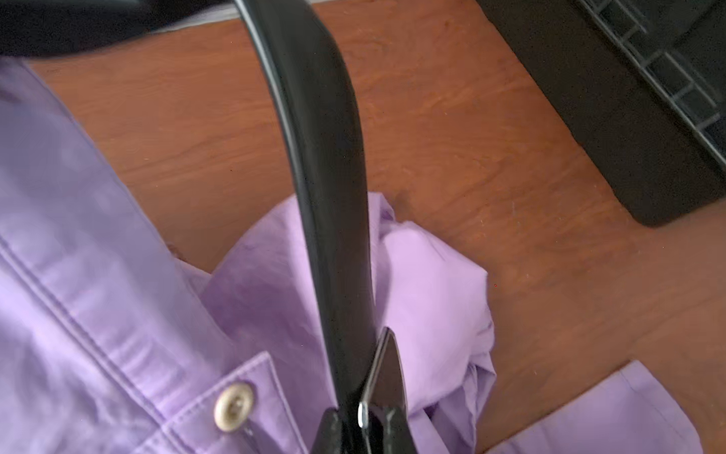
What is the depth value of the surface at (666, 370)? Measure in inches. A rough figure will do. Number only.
10

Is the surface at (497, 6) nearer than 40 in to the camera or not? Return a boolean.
true

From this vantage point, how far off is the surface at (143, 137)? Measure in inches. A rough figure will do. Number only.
13

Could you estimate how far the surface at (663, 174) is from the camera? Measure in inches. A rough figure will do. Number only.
11

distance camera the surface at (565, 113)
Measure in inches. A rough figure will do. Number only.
14

